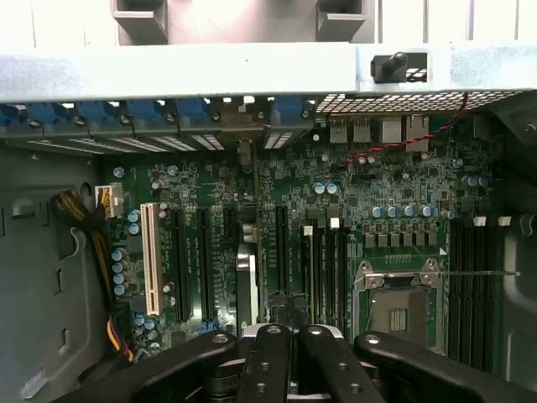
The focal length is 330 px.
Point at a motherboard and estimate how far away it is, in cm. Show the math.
Pixel: (295, 235)
Endpoints: (111, 242), (452, 235)
Size in the image = sqrt((452 - 111)^2 + (242 - 235)^2) = 341 px
True size ≈ 27.6 cm
Distance = focal length * true size / size in the image = 330 * 27.6 / 341 = 26.7 cm
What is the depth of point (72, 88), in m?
0.106
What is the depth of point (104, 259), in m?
0.249
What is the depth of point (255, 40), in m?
0.269
